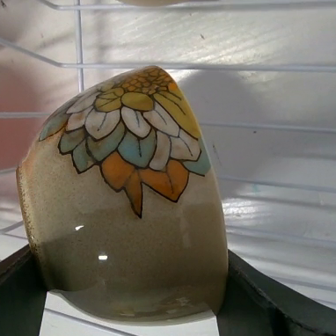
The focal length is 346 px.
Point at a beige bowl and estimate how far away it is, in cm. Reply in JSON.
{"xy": [132, 216], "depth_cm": 10.4}
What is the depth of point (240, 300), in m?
0.10
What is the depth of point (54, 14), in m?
0.23
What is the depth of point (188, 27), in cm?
20.0
